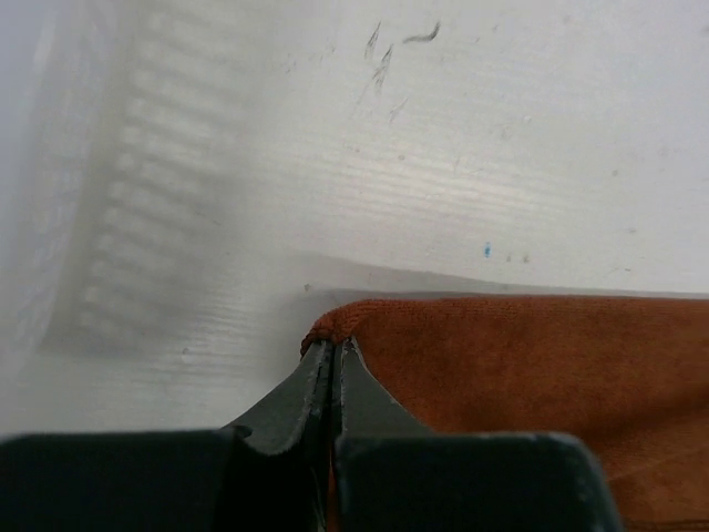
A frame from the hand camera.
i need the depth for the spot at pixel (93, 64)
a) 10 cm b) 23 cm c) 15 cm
c
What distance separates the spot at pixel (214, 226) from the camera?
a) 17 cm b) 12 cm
a
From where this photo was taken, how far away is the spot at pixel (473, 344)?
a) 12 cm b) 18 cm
b
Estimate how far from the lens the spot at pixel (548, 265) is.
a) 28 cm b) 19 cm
b
